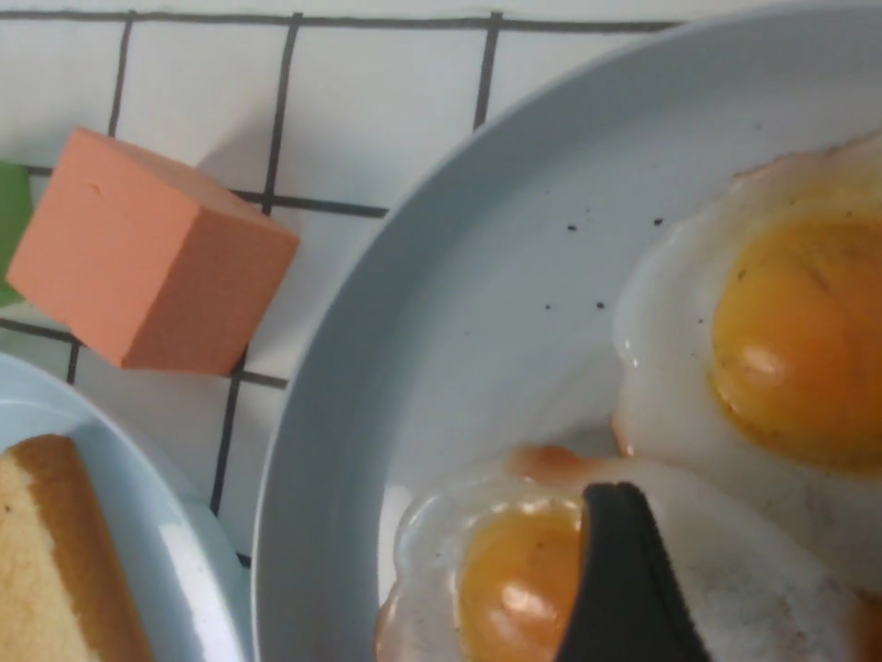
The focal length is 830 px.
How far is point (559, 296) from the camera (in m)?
0.167
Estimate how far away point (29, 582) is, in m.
0.185
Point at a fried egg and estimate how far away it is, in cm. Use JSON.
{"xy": [814, 334], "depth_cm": 13.3}
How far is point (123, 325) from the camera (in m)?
0.168
